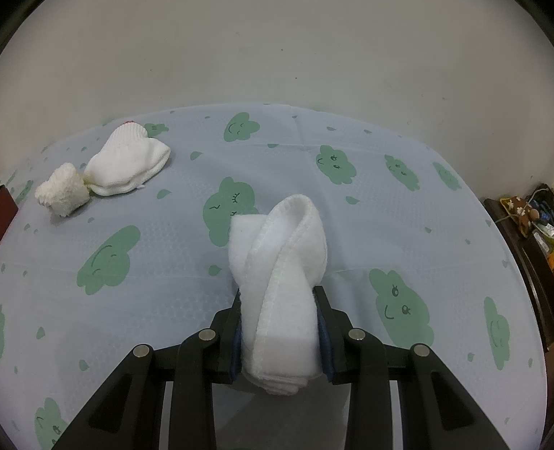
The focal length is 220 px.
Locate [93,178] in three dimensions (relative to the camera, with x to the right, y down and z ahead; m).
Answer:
(-0.176, -0.047, 0.158)

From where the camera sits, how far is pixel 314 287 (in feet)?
0.340

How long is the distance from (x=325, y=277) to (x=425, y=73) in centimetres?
37.6

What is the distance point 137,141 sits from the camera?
0.184 m

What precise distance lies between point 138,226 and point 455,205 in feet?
1.093

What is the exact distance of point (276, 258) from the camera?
9.4 centimetres

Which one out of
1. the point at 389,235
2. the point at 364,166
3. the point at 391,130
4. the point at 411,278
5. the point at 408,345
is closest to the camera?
the point at 408,345

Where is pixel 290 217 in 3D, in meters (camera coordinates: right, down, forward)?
(0.006, -0.004, 0.101)

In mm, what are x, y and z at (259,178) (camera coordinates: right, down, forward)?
(-16, -42, 197)

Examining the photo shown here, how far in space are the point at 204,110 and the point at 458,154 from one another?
0.508 metres

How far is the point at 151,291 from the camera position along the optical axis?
11.9 centimetres

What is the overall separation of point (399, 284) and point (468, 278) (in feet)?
0.287

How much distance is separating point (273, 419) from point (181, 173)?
8.14 inches

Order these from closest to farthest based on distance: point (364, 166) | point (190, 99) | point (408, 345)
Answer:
point (408, 345) < point (364, 166) < point (190, 99)

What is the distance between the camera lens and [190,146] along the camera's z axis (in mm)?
231

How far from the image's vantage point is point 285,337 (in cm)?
7.6

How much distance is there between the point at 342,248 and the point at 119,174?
0.662ft

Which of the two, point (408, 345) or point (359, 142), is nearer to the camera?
point (408, 345)

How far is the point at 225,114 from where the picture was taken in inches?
11.25

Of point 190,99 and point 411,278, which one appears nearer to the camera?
point 411,278

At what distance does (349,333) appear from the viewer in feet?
0.246

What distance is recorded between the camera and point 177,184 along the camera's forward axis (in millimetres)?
186

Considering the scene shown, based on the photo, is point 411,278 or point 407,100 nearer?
point 411,278
